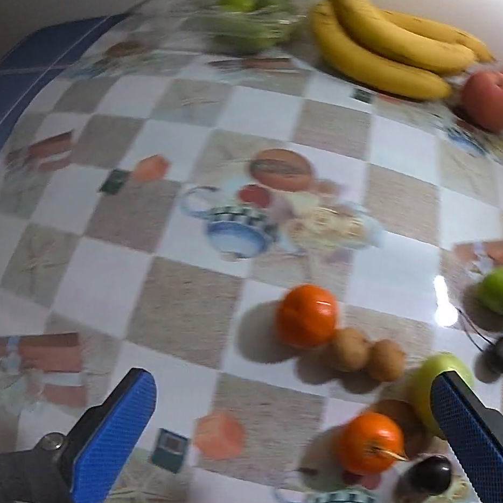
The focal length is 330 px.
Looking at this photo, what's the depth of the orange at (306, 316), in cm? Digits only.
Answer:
17.6
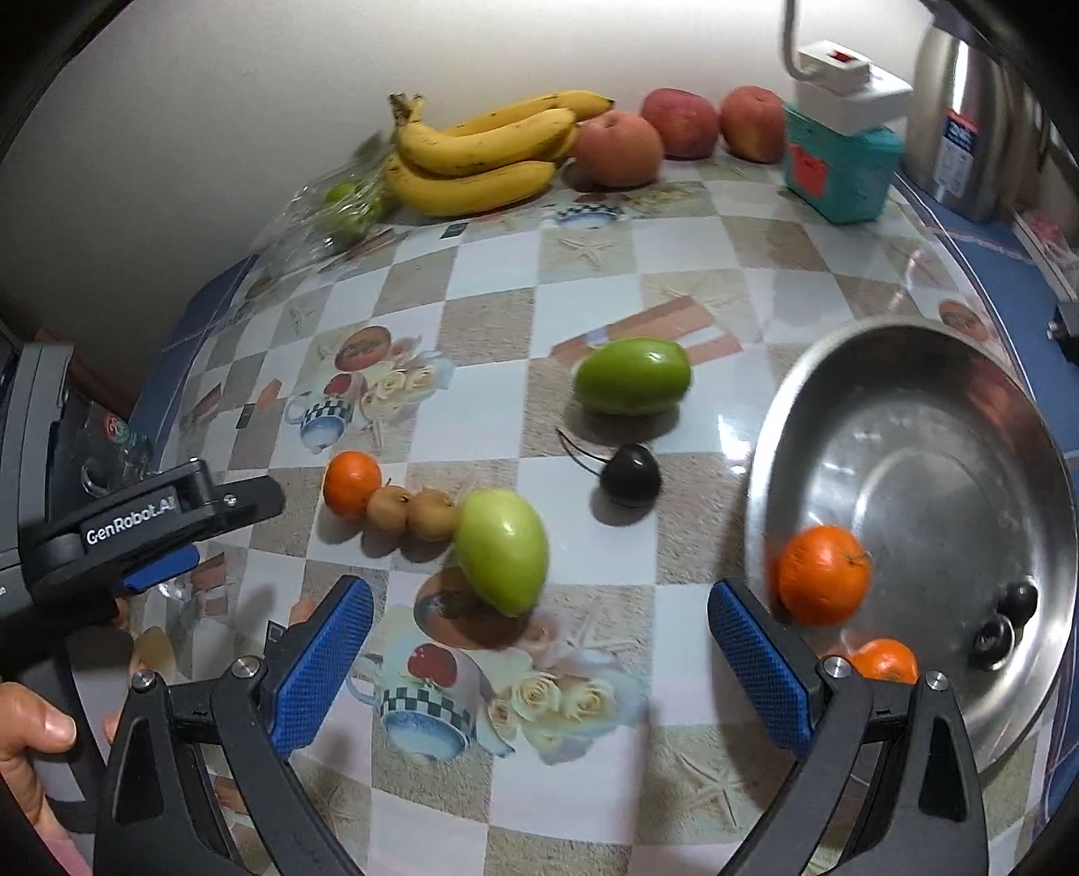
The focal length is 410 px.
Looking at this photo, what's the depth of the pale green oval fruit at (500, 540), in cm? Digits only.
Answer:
15.7
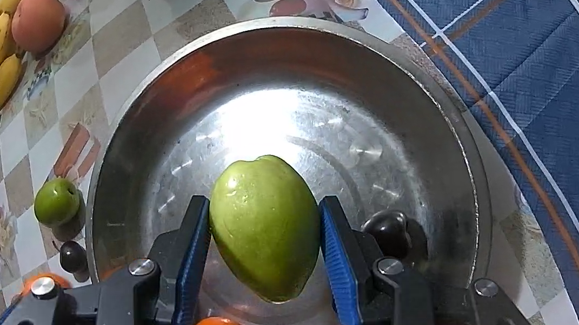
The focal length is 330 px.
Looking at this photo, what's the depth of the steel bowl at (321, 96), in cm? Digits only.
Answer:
19.2
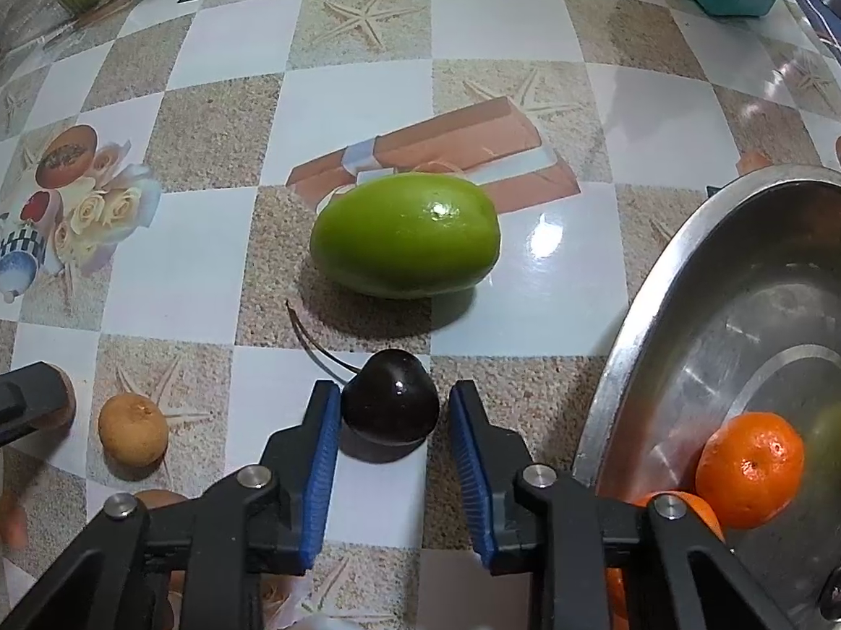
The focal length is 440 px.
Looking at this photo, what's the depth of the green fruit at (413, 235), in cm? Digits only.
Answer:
11.5
